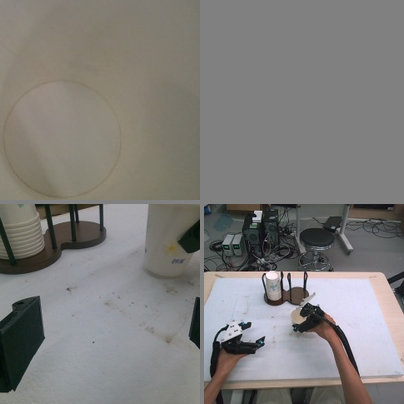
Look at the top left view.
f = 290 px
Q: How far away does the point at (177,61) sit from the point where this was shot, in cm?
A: Estimated at 8.8 centimeters.
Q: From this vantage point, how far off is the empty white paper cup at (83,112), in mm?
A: I'd estimate 117 millimeters.
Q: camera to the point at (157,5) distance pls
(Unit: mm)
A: I'd estimate 83 millimeters.
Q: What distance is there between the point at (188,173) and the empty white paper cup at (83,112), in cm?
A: 4.8 centimeters
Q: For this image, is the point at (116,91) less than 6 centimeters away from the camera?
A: No.
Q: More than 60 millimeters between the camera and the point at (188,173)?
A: Yes.
